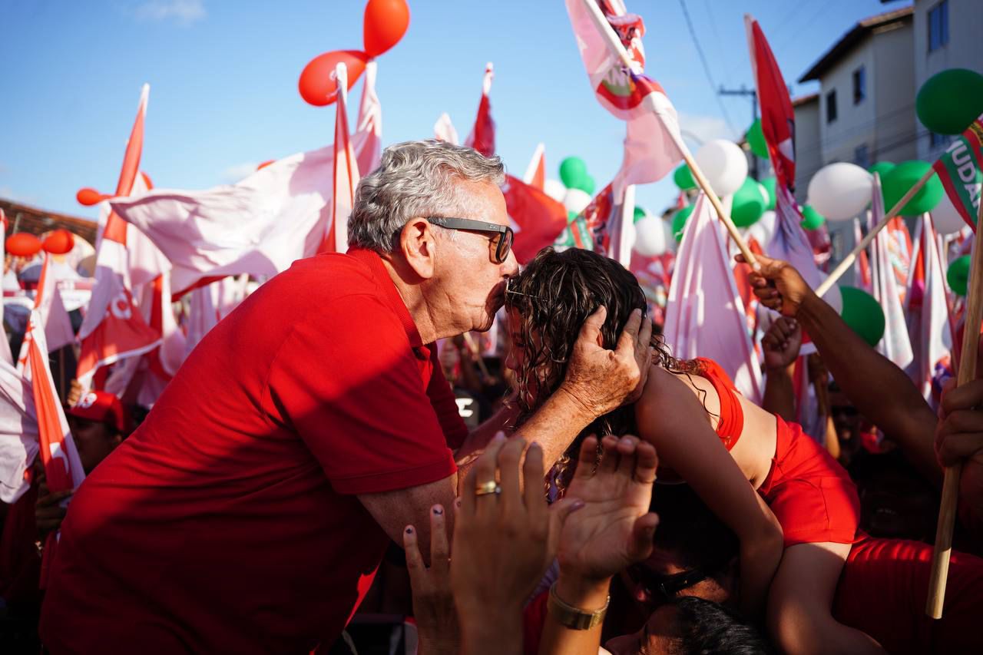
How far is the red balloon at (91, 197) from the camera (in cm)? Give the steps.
Edge pixels: (77, 190), (106, 200)
Physical span: about 26.9 cm
Span in the image = sqrt((106 - 77)^2 + (200 - 190)^2) = 31 px
Focal length: about 720 px
Distance = focal length * physical span / span in the image = 720 * 26.9 / 31 = 624.8 cm
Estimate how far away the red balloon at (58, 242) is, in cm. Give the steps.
Edge pixels: (41, 242), (74, 242)
Physical span: about 29.6 cm
Span in the image = 74 - 41 = 33 px
Distance = focal length * physical span / span in the image = 720 * 29.6 / 33 = 645.8 cm
